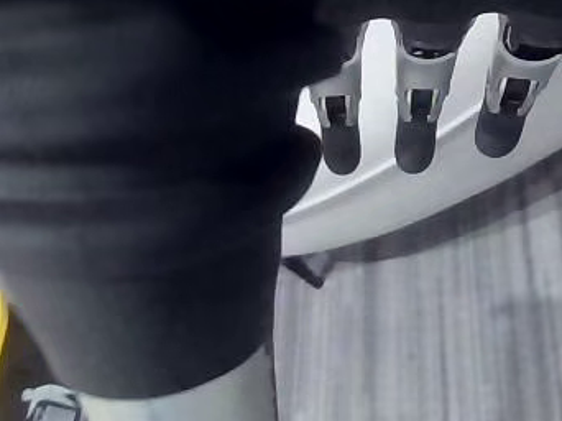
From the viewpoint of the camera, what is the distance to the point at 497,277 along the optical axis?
683 millimetres

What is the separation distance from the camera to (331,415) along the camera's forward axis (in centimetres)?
81.1

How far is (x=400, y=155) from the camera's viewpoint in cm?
16.8

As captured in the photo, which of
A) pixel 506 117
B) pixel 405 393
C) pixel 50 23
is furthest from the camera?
pixel 405 393

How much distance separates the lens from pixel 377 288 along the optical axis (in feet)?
2.768

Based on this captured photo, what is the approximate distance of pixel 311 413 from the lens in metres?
0.843

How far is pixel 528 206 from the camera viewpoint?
689mm

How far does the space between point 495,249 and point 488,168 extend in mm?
216

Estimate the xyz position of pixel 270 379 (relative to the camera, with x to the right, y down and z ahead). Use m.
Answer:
(-0.002, 0.022, 0.064)

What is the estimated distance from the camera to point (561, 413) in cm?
54.8

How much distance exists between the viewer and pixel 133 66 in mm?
47

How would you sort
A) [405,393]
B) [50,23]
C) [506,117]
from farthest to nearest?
1. [405,393]
2. [506,117]
3. [50,23]

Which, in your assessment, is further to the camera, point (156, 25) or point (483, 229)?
point (483, 229)

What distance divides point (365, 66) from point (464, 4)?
41.4 cm

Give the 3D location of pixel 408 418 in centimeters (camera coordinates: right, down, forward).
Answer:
(18.7, 31.0, 70.1)

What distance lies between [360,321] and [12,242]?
0.828 m

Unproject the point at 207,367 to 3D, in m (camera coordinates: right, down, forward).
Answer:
(-0.008, 0.017, 0.055)

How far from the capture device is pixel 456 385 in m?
0.666

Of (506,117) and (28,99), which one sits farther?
(506,117)

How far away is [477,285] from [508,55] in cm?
66.3

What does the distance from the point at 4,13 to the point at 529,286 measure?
27.84 inches

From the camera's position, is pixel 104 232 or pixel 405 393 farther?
pixel 405 393

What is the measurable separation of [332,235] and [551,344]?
1.040ft
